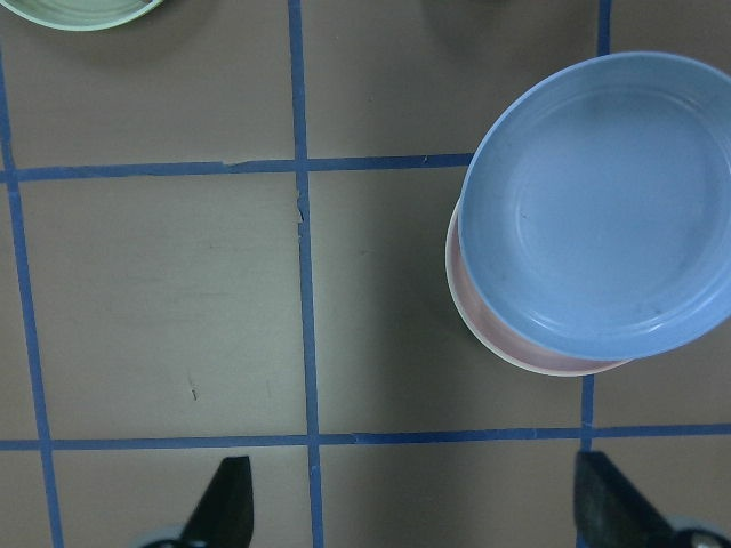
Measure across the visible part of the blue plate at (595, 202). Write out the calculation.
Real span ≈ 20.5 cm
Edges: (595, 58), (595, 359)
Apparent span = 359 − 58 = 301 px
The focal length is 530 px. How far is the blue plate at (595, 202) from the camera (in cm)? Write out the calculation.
Distance from the camera = focal length × real span / apparent span = 530 × 20.5 / 301 = 36.1 cm
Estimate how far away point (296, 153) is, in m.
0.437
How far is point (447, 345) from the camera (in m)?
0.462
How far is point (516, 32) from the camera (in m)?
0.419
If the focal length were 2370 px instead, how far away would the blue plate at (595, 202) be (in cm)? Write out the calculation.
Distance from the camera = focal length × real span / apparent span = 2370 × 20.5 / 301 = 161.4 cm
